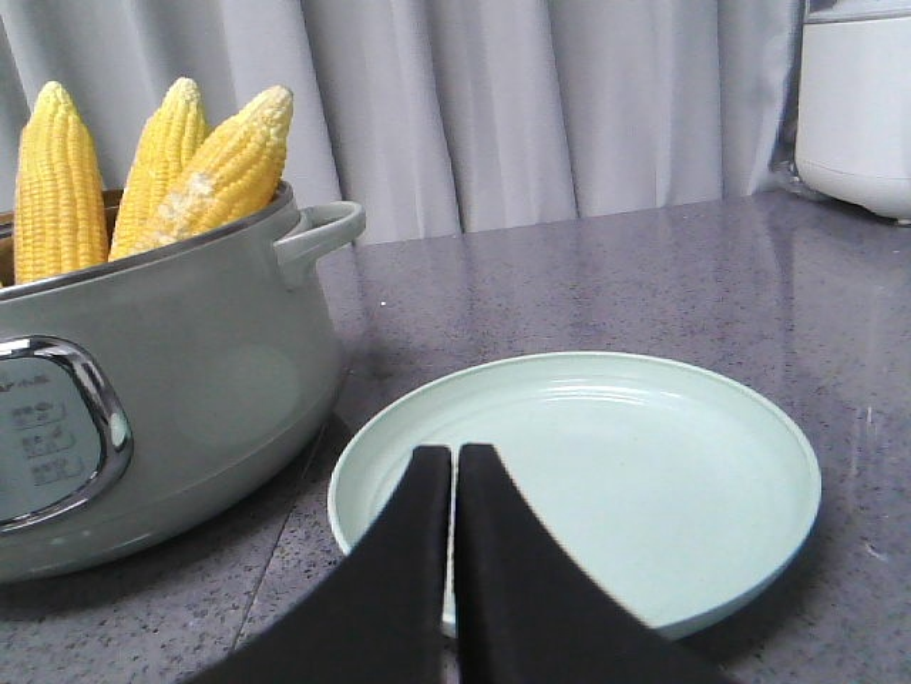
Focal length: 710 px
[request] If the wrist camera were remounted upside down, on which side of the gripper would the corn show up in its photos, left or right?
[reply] right
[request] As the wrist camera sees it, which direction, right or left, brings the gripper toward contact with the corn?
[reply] left
